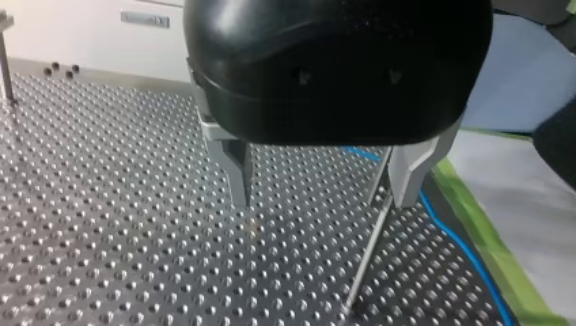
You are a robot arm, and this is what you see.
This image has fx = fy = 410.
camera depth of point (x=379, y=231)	29 cm
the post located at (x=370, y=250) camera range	30 cm
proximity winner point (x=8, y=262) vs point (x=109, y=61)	point (x=8, y=262)
